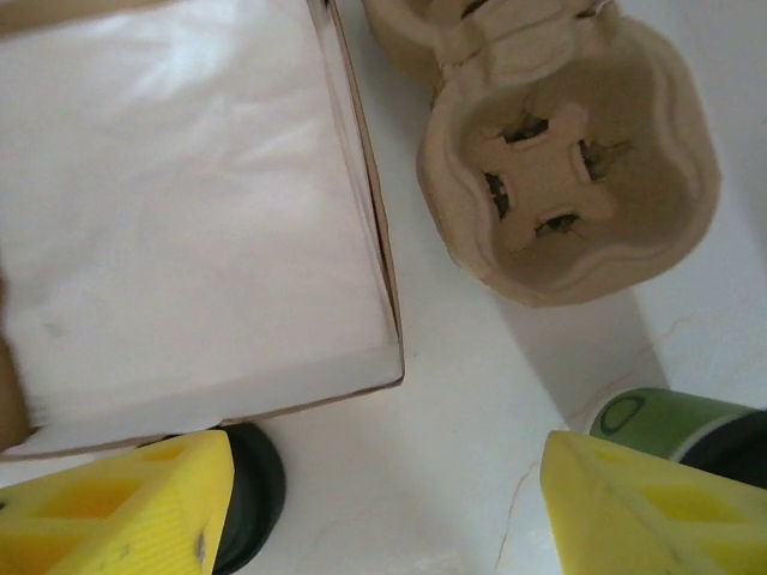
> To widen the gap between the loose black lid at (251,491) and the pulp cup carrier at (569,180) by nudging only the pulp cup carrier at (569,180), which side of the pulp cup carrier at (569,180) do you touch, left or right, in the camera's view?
left
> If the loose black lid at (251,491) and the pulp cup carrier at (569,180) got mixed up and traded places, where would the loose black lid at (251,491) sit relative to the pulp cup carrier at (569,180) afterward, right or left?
right
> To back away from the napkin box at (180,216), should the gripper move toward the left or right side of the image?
right
